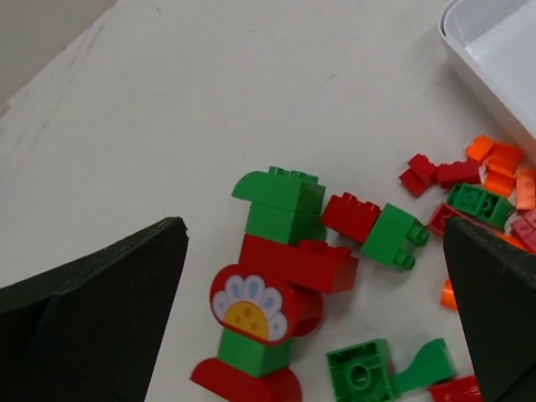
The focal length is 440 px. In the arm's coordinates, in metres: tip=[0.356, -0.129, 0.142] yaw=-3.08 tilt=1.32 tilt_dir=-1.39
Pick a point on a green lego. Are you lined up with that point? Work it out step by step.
Green lego: pixel (361, 368)
Spot straight below the gripper: (407, 283)
Gap right in the picture ≈ -0.027 m
Gap up in the picture ≈ -0.046 m
Picture right, in the arm's axes = (cos(yaw), sin(yaw)) = (cos(-3.08), sin(-3.08)) = (-0.998, -0.062)
Picture up, in the arm's axes = (-sin(yaw), cos(yaw)) = (0.062, -0.998)
Move = gap right · picture right + gap up · picture up = -0.027 · (-0.998, -0.062) + (-0.046) · (0.062, -0.998) = (0.024, 0.048) m
Target = tip + move = (0.356, -0.129) + (0.024, 0.048) = (0.380, -0.081) m
Length of the move = √(0.024² + 0.048²) = 0.054 m
Lined up (within 0.02 m)? 0.054 ≥ 0.02, so no
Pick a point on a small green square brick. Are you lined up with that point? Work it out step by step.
Small green square brick: pixel (279, 225)
Spot straight below the gripper: (407, 283)
Gap right in the picture ≈ -0.060 m
Gap up in the picture ≈ 0.029 m
Picture right, in the arm's axes = (cos(yaw), sin(yaw)) = (cos(-3.08), sin(-3.08)) = (-0.998, -0.062)
Picture up, in the arm's axes = (-sin(yaw), cos(yaw)) = (0.062, -0.998)
Move = gap right · picture right + gap up · picture up = -0.060 · (-0.998, -0.062) + 0.029 · (0.062, -0.998) = (0.062, -0.025) m
Target = tip + move = (0.356, -0.129) + (0.062, -0.025) = (0.418, -0.154) m
Length of the move = √(0.062² + (-0.025)²) = 0.067 m
Lined up (within 0.02 m)? 0.067 ≥ 0.02, so no
